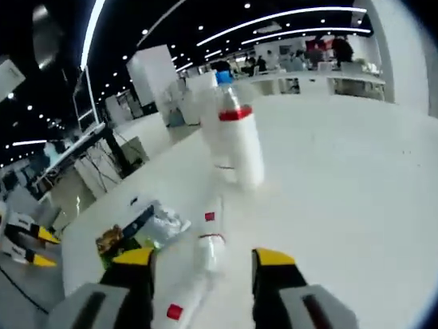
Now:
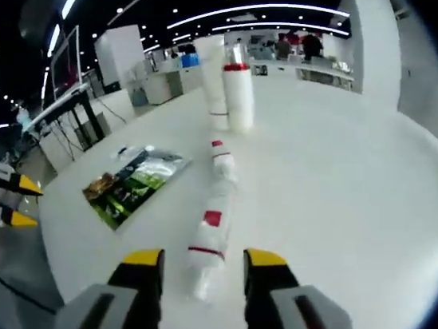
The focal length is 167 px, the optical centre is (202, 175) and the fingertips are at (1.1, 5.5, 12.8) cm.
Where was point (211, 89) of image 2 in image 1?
[212, 142]
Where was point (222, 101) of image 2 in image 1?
[225, 155]
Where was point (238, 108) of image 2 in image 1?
[244, 161]
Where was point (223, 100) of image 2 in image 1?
[226, 153]
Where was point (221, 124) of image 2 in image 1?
[229, 176]
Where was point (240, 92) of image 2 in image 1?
[244, 143]
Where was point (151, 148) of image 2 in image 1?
[157, 205]
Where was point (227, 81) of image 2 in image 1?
[228, 132]
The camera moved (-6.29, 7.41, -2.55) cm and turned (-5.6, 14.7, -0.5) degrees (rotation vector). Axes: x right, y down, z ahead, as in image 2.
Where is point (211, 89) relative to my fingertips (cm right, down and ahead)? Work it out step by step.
Same point in image 1: (212, 142)
Lens distortion: small
Without the rotation = (212, 142) rotated by (5.6, -14.7, 0.5) degrees = (169, 124)
Shift in x = 169 - 211 = -42 px
Pixels from centre = 169 - 202 = -33 px
Depth = (focal length * move right - pixels from centre * move ahead) / shift = (167 * (-6.29) - (-33) * (-2.55)) / (-42) = (-1050.43 - 84.15) / (-42) = -1134.58 / (-42) = 27.0 cm
Right of the camera: about 1.7 cm
Down from the camera: about -15.6 cm
From the fingertips = (right, down, depth) - fingertips = (1.7, -15.6, 27.0) - (1.1, 5.5, 12.8) = (0.6, -21.1, 14.2) cm
If I closed now, would that point be between the fingertips? no
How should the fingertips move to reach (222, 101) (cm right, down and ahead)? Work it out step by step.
Same point in image 1: (225, 155)
Lens distortion: small
Without the rotation = (225, 155) rotated by (5.6, -14.7, 0.5) degrees = (182, 138)
Shift in x = 182 - 222 = -40 px
Pixels from centre = 182 - 202 = -20 px
Depth = (focal length * move right - pixels from centre * move ahead) / shift = (167 * (-6.29) - (-20) * (-2.55)) / (-40) = (-1050.43 - 51) / (-40) = -1101.43 / (-40) = 27.5 cm
Right of the camera: about 3.5 cm
Down from the camera: about -13.1 cm
From the fingertips = (right, down, depth) - fingertips = (3.5, -13.1, 27.5) - (1.1, 5.5, 12.8) = (2.4, -18.6, 14.7) cm
If I closed now, would that point be between the fingertips? no
